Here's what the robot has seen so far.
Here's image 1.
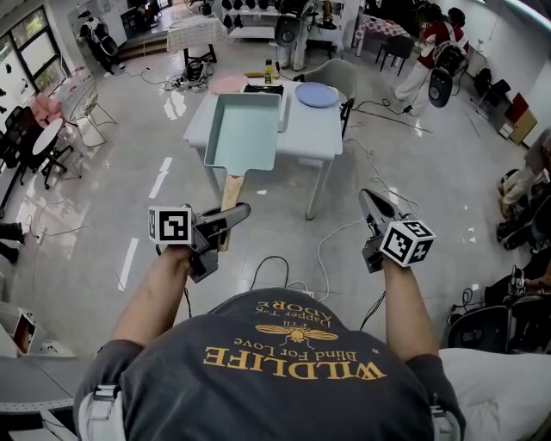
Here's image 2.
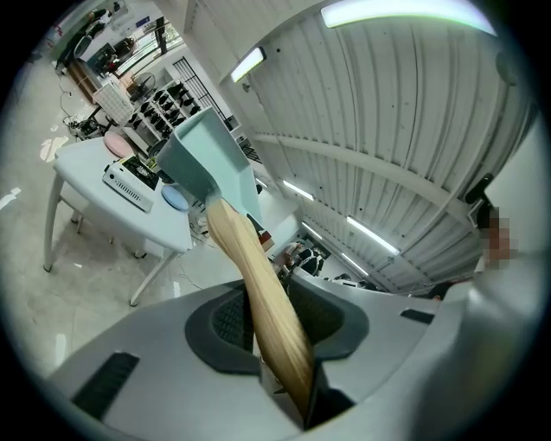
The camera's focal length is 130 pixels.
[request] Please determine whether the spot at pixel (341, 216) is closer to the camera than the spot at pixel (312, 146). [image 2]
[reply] No.
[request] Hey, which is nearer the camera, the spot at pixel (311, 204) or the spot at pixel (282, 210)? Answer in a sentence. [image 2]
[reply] The closer one is the spot at pixel (311, 204).
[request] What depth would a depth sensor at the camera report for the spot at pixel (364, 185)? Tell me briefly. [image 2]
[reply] Estimated at 2.20 meters.
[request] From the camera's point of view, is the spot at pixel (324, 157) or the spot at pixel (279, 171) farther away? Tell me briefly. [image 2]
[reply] the spot at pixel (279, 171)
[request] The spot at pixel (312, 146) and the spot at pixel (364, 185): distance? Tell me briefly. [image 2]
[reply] Just about 1.27 meters.
